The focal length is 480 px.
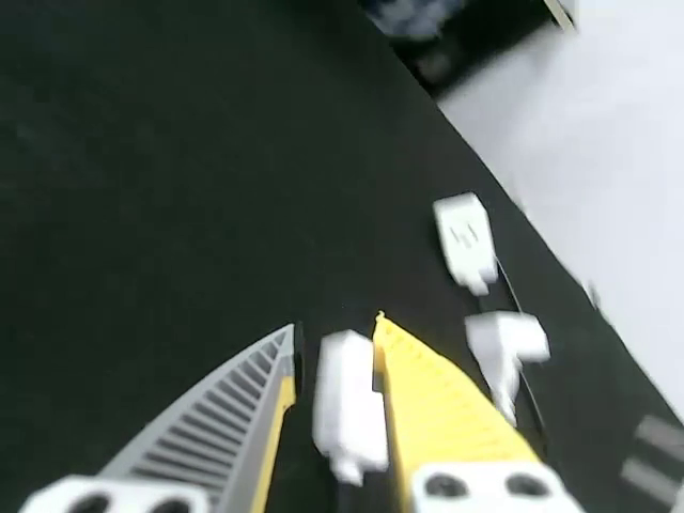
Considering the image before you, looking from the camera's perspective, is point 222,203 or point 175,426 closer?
point 175,426

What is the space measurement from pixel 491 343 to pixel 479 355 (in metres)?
0.011

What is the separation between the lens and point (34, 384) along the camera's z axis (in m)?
0.146

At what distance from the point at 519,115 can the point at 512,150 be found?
3.84 inches

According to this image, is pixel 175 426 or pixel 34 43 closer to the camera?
pixel 175 426

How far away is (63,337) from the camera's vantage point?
0.510 feet

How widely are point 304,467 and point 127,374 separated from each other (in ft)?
0.267

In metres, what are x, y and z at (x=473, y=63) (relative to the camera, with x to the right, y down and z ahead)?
(0.419, -0.544, 1.419)

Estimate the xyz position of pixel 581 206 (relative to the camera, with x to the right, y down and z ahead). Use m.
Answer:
(0.608, -0.106, 1.178)

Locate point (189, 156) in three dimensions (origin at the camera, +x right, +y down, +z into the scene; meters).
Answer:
(-0.061, -0.041, 0.213)

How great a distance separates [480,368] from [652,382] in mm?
342

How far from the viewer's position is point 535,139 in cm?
133.8

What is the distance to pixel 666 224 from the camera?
100.4 centimetres

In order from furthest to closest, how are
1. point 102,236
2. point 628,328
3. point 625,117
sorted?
point 625,117, point 628,328, point 102,236

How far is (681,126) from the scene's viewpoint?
1.056m

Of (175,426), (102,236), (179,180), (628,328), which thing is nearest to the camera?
(175,426)

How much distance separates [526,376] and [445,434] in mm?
290

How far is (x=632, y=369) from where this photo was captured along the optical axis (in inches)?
19.65

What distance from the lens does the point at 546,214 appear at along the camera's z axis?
1243 millimetres

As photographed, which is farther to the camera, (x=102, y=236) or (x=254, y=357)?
(x=102, y=236)

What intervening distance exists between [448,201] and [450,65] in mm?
1240

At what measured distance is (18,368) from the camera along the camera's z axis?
144 mm

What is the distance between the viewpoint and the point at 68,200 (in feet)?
0.562
